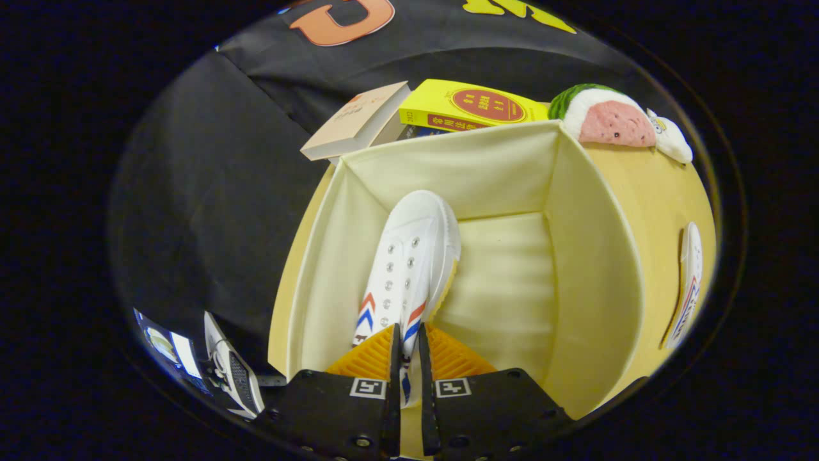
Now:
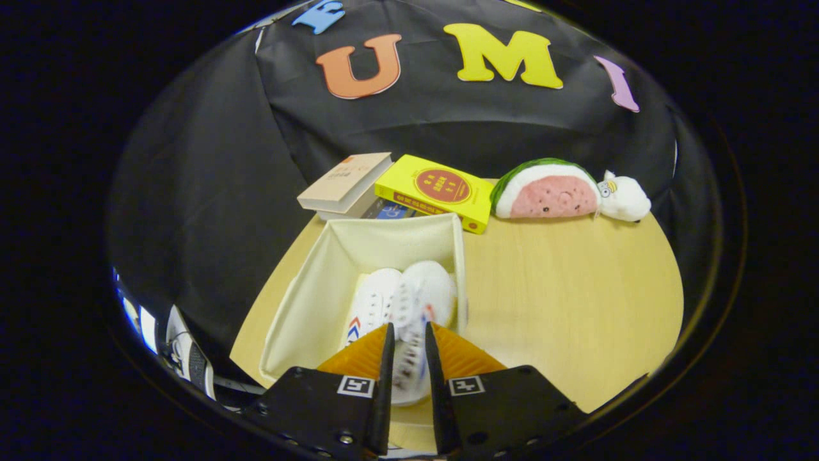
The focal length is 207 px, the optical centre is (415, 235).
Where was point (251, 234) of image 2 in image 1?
[263, 208]
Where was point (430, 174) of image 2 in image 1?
[467, 94]
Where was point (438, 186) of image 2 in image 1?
[483, 105]
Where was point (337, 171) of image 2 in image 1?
[345, 111]
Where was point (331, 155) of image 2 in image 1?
[333, 102]
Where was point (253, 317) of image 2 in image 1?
[278, 311]
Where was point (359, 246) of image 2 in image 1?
[400, 191]
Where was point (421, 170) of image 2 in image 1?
[454, 91]
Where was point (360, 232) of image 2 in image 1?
[400, 166]
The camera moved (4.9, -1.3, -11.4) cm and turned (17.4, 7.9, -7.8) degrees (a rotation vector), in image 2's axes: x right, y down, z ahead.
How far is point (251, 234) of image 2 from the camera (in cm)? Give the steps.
Match in image 1: (263, 208)
Lens distortion: too large to triangulate
Estimated depth ~ 63.4 cm
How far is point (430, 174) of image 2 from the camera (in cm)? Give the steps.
Match in image 1: (467, 94)
Lens distortion: too large to triangulate
Estimated depth ~ 48.0 cm
